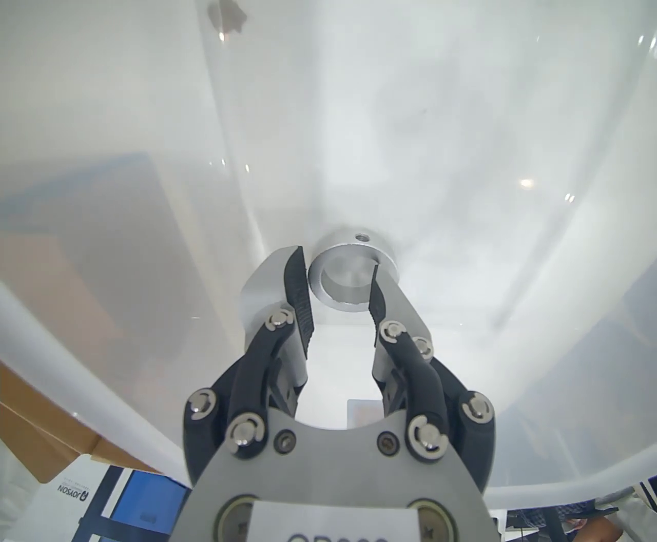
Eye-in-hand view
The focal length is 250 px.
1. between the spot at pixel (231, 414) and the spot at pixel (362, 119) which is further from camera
the spot at pixel (362, 119)
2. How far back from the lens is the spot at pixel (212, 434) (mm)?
65 mm
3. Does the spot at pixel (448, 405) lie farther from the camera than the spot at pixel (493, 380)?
no
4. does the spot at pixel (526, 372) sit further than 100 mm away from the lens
yes
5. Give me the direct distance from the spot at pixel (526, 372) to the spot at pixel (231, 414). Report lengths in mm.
257 mm
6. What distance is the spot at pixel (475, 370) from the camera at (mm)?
211 mm
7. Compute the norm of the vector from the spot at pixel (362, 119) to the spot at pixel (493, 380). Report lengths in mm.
245 mm
